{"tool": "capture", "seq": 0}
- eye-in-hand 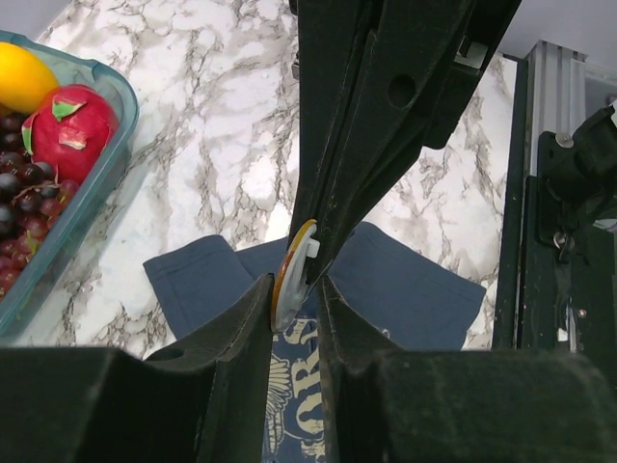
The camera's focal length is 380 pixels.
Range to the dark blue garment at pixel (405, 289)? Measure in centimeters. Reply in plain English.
From the lens, the dark blue garment at pixel (405, 289) is about 45.5 cm away.
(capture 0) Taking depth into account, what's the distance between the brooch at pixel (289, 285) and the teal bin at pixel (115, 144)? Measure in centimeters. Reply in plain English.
Between the brooch at pixel (289, 285) and the teal bin at pixel (115, 144), the distance is 34.5 cm.
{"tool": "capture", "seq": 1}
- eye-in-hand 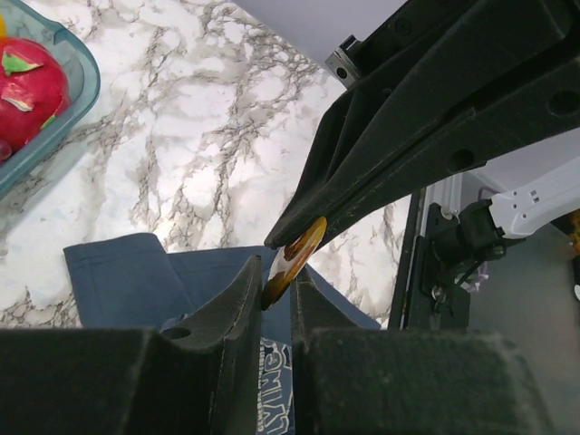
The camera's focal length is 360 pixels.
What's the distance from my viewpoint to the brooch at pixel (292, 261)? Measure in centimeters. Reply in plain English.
Seen from the camera, the brooch at pixel (292, 261) lies at a depth of 13.1 cm.
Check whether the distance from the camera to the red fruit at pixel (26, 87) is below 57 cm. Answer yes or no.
Yes.
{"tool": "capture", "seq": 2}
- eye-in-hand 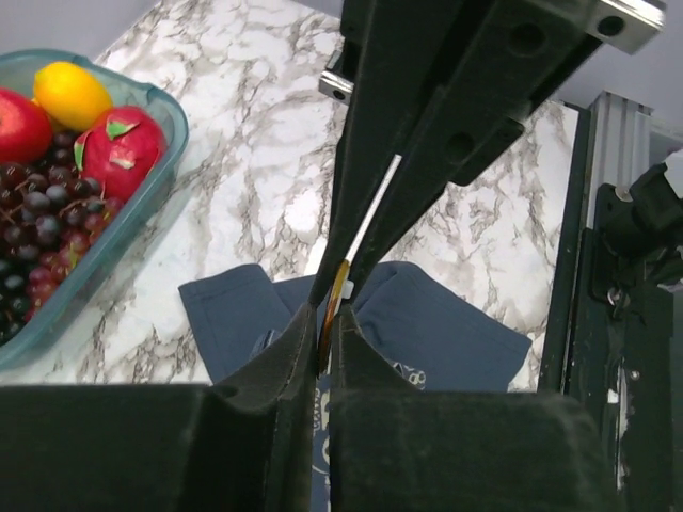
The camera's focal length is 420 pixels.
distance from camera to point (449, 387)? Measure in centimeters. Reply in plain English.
The distance between the lens and point (449, 387) is 45.5 cm.
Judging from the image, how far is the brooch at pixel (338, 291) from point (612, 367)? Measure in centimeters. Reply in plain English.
Measured point to point, the brooch at pixel (338, 291) and point (612, 367) are 49.7 cm apart.
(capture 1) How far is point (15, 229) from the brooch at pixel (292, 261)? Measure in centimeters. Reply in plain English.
The Euclidean distance from point (15, 229) to the brooch at pixel (292, 261) measures 35.9 cm.
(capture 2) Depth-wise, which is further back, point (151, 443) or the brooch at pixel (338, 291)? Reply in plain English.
As for point (151, 443) and the brooch at pixel (338, 291), the farther away is the brooch at pixel (338, 291).
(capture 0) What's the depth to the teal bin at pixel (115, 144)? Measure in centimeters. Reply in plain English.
The depth of the teal bin at pixel (115, 144) is 39.1 cm.
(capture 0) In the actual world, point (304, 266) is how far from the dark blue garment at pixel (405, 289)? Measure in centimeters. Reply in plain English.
Point (304, 266) and the dark blue garment at pixel (405, 289) are 33.9 cm apart.
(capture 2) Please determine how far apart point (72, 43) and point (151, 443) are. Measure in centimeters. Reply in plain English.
Point (151, 443) lies at a distance from point (72, 43) of about 70.6 cm.
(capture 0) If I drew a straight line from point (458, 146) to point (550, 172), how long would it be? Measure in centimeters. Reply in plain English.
The Euclidean distance from point (458, 146) to point (550, 172) measures 13.7 cm.
